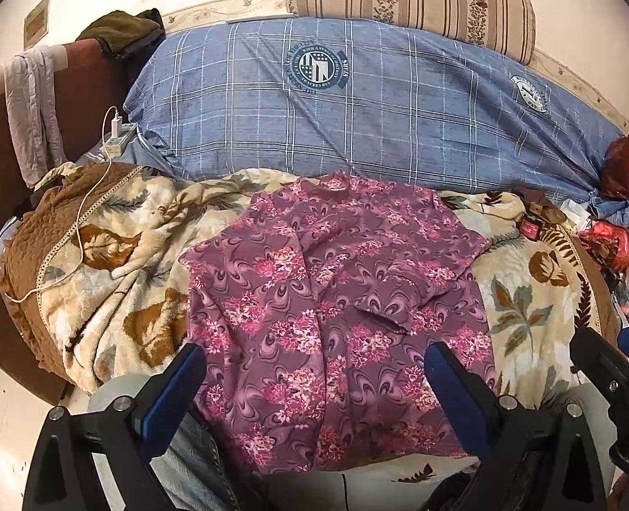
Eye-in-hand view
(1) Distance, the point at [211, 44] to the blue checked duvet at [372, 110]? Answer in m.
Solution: 0.446
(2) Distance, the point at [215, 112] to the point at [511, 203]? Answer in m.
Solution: 0.745
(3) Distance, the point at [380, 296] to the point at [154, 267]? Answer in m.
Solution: 0.352
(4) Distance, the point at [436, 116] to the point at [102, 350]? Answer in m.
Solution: 0.783
